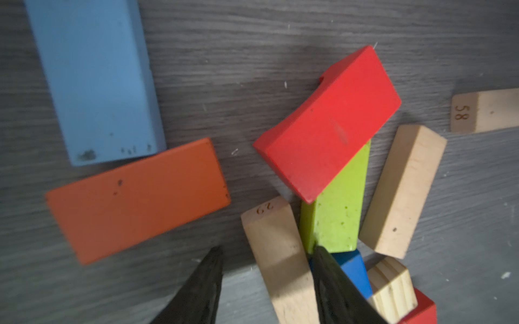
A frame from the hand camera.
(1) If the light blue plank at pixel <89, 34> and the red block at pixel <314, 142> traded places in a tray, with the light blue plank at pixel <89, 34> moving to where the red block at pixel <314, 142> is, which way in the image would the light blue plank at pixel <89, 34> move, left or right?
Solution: right
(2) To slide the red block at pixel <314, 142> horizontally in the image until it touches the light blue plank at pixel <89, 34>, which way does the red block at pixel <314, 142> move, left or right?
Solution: left
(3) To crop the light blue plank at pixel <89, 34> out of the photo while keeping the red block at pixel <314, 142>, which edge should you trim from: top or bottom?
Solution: top
